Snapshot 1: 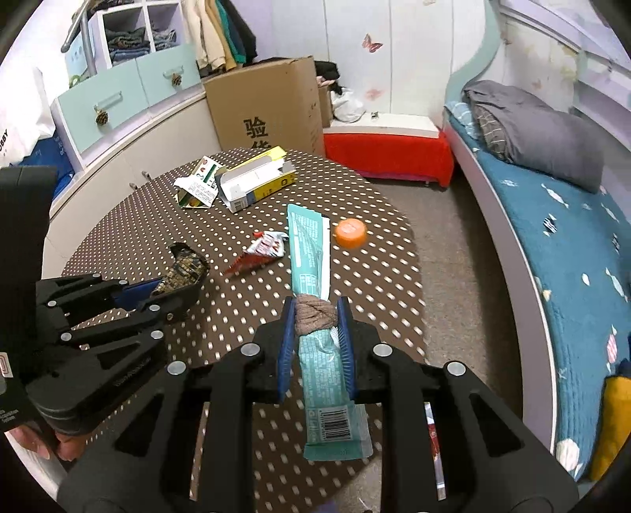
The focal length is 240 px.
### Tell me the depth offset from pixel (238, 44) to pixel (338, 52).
Approx. 11.2 in.

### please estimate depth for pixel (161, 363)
Approx. 3.5 in.

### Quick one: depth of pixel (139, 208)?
Approx. 13.5 in.

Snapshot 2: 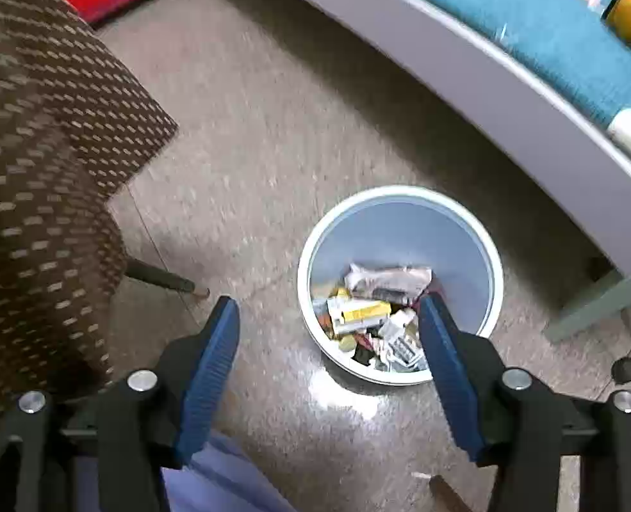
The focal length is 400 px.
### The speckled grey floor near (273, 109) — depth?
Approx. 35.1 in.

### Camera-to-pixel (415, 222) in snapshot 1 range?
Approx. 48.3 in.

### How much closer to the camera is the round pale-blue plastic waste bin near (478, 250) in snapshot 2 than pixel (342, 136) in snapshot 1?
31.6 in.

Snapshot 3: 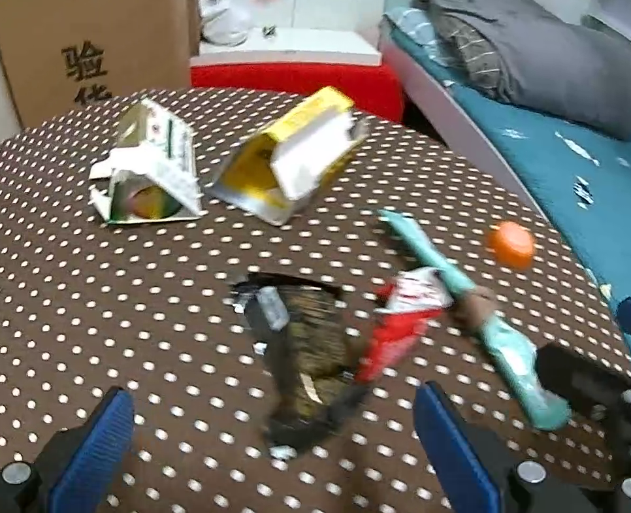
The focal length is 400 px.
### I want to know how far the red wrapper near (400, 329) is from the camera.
Approx. 6.4 in.

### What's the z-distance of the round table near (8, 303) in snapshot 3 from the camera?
Approx. 6.6 in.

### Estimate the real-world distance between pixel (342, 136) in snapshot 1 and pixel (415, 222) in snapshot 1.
Approx. 24.7 in.

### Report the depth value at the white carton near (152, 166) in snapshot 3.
Approx. 7.6 in.

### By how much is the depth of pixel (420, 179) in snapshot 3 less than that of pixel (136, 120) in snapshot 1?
15.1 in.

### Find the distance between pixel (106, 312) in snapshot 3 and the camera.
Approx. 6.9 in.

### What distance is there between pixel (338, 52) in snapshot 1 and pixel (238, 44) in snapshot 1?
Approx. 25.0 in.

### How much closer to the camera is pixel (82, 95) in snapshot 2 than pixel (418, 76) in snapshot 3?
40.5 in.

